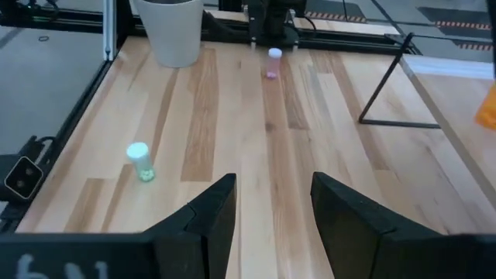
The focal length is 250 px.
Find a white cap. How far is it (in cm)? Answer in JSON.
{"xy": [136, 152], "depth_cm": 31.9}
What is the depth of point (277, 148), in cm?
42.5
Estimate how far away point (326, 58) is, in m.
0.63
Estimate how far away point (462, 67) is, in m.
0.37
